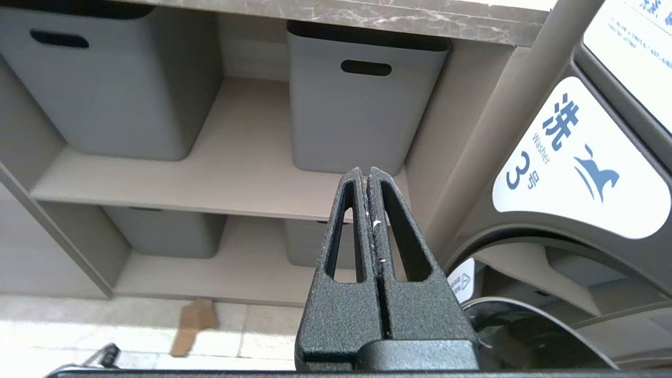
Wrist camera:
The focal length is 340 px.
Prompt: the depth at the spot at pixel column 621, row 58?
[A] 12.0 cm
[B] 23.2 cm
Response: B

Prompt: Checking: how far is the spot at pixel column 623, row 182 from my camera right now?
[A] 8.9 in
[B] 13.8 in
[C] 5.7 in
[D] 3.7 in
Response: A

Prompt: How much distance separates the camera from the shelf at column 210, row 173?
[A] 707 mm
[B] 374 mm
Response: A

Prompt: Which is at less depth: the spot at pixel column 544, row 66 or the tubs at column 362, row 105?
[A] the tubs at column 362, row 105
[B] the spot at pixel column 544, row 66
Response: B

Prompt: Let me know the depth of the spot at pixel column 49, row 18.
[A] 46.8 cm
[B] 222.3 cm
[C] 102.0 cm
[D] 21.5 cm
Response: A

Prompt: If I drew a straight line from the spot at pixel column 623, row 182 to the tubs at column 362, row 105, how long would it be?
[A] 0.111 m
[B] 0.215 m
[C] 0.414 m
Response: C

